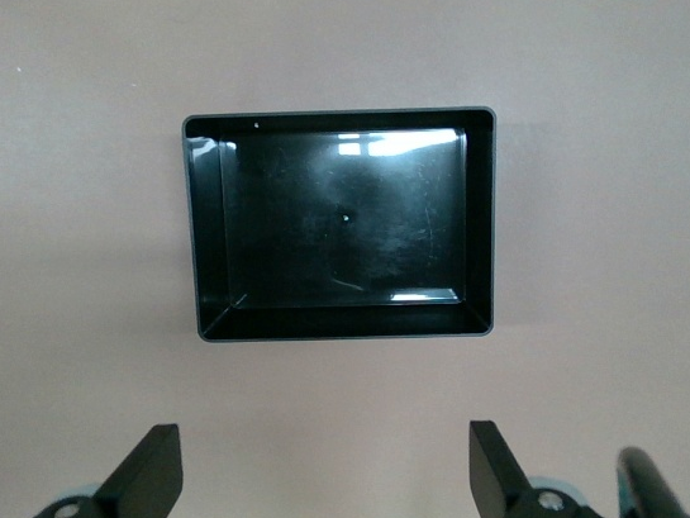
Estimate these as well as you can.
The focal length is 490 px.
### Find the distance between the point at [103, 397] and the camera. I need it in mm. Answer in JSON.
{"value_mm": 668}

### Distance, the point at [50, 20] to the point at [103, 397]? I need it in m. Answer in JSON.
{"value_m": 0.480}

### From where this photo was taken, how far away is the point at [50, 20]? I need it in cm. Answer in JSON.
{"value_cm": 58.9}

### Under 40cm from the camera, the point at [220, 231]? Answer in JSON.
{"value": false}

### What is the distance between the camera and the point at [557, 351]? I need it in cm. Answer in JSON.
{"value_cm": 62.9}

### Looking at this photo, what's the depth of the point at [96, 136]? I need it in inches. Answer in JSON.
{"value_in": 24.0}

